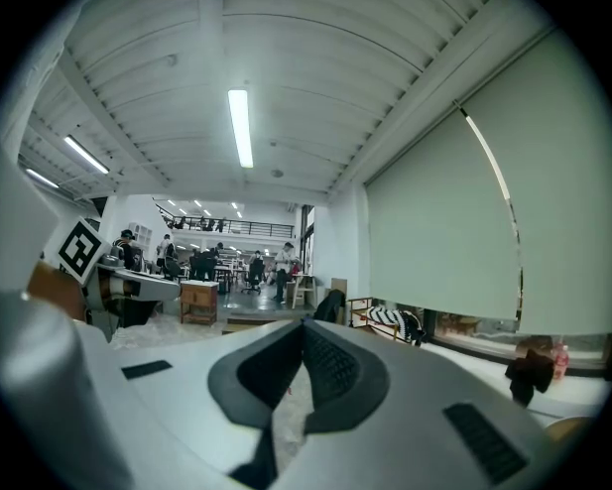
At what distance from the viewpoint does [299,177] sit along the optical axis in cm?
279.1

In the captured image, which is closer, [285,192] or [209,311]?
[209,311]

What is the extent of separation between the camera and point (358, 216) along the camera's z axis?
2.223 meters

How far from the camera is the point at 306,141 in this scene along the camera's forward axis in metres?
1.904

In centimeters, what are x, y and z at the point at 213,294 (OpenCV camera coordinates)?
(-167.9, 88.9, 239.2)

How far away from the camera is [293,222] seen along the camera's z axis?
16.243ft

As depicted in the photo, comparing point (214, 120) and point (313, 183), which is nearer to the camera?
point (214, 120)

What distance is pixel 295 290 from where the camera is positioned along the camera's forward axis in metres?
3.113

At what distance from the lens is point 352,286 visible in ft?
7.144

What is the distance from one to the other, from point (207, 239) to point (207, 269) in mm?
1782

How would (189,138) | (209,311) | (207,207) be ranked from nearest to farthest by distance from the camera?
(189,138)
(209,311)
(207,207)

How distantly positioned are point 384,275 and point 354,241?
68.4 centimetres

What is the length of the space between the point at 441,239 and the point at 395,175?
1.052 metres

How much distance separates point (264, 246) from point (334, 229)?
2.649 m

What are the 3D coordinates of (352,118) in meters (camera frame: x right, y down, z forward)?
(0.574, -1.576, 1.486)

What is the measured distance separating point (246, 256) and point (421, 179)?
15.823 ft

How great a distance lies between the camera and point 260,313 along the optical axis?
267.9cm

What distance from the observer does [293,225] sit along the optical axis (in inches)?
194.40

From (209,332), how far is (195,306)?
64.4 cm

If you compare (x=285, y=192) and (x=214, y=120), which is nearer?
(x=214, y=120)

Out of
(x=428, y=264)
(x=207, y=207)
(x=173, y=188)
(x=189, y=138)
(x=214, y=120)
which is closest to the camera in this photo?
(x=428, y=264)

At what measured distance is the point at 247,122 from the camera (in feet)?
4.086

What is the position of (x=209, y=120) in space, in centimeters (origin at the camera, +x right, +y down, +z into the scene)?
(-126.3, -163.7, 142.3)
